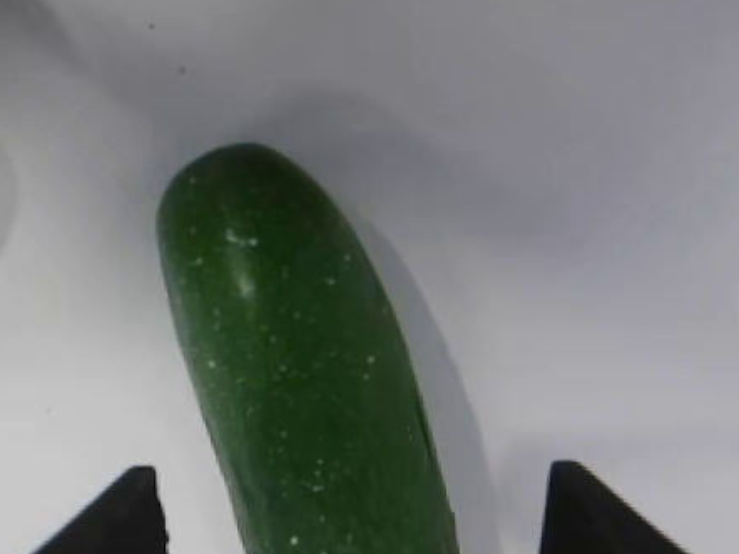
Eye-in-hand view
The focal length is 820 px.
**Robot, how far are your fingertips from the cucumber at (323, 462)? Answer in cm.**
2.4 centimeters

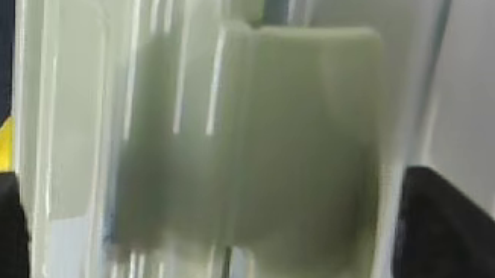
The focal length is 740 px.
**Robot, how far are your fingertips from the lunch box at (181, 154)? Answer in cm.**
1.7 centimeters

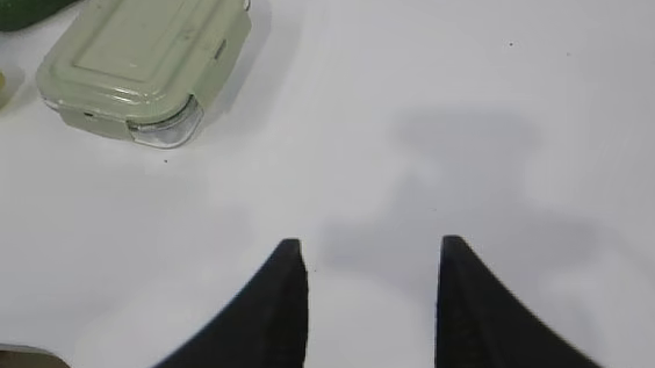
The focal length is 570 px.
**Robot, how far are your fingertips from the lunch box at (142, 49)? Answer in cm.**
30.4 centimeters

